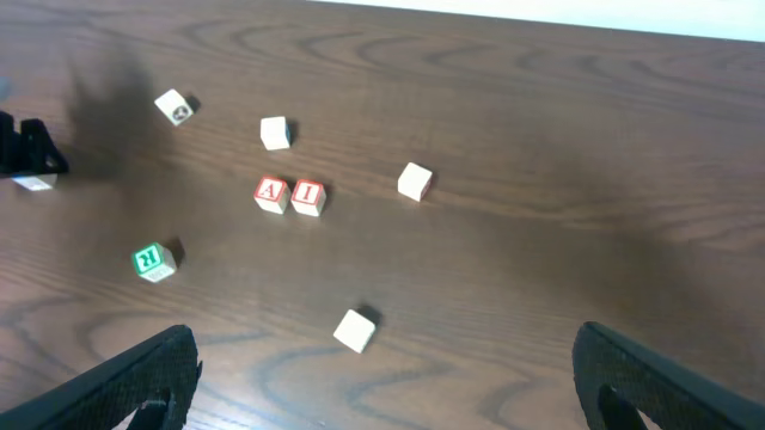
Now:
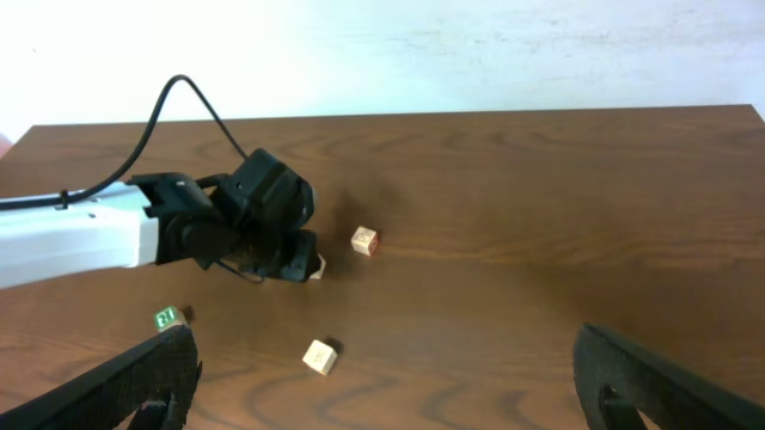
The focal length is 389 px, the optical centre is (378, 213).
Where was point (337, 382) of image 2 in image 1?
[374, 362]
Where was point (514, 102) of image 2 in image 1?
[612, 16]
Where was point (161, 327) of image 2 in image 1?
[143, 271]
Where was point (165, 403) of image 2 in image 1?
on the gripper
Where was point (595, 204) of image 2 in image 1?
[710, 167]
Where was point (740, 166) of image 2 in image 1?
out of view
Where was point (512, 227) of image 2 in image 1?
[603, 184]
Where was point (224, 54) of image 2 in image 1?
out of view
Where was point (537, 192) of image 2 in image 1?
[636, 142]
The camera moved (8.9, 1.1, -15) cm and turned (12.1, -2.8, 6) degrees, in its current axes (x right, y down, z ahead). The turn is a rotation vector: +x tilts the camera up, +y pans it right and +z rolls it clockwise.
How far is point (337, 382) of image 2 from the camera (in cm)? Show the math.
In image 1: (374, 362)
Lens distortion: small
Without the rotation = (374, 362) rotated by (-12.1, 2.8, -6) degrees = (416, 465)
Parallax in y = 465 - 382 = 83 px
Pixels from centre = 465 - 213 = 252 px
Depth = (focal length * move down - pixels from centre * move ahead) / parallax = (389 * 1.1 - 252 * (-15)) / 83 = (427.9 - (-3780)) / 83 = 4207.9 / 83 = 50.7 cm
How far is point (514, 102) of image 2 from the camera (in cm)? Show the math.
In image 1: (612, 16)
Lens distortion: small
Without the rotation = (612, 16) rotated by (-12.1, 2.8, -6) degrees = (600, 84)
Parallax in x = 600 - 514 = 86 px
Pixels from centre = 600 - 378 = 222 px
Depth = (focal length * move right - pixels from centre * move ahead) / parallax = (389 * 8.9 - 222 * (-15)) / 86 = (3462.1 - (-3330)) / 86 = 6792.1 / 86 = 79.0 cm
